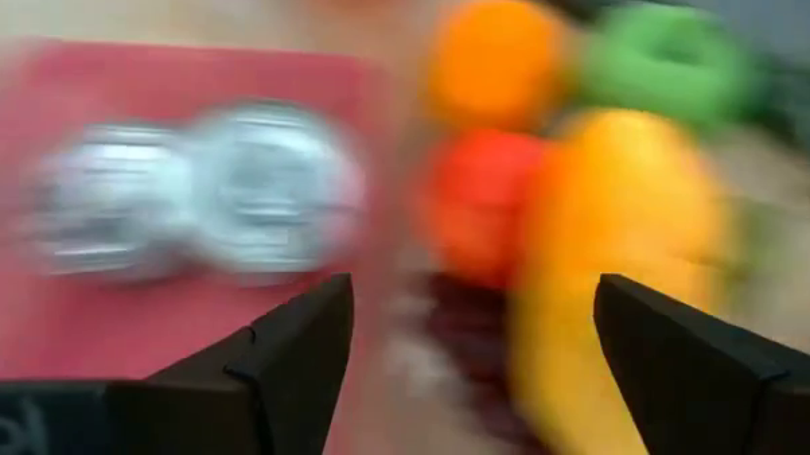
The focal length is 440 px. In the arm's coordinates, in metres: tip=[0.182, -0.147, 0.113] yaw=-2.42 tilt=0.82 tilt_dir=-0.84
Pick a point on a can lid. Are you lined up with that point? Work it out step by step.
Can lid: pixel (280, 183)
Spot straight below the gripper: (457, 355)
Error right in the image ≈ -0.076 m
Error up in the image ≈ 0.064 m
Image right, in the arm's axes = (cos(yaw), sin(yaw)) = (cos(-2.42), sin(-2.42)) = (-0.751, -0.661)
Image up, in the arm's axes = (-sin(yaw), cos(yaw)) = (0.661, -0.751)
Move = error right * image right + error up * image up = -0.076 * (-0.751, -0.661) + 0.064 * (0.661, -0.751) = (0.099, 0.002) m
Goal = tip + move = (0.182, -0.147) + (0.099, 0.002) = (0.281, -0.145) m
Distance to move = sqrt(0.099^2 + 0.002^2) = 0.099 m
Lined up (within 0.02 m)? 0.099 >= 0.02, so no
